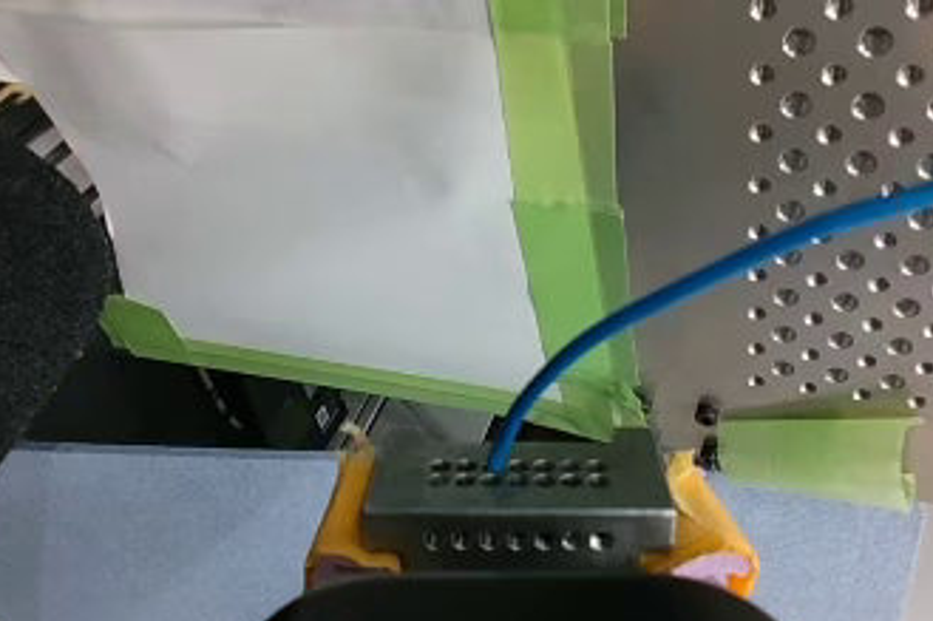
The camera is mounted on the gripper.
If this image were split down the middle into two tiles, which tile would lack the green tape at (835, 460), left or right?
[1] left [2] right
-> 1
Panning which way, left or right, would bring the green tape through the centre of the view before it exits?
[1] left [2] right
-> 2
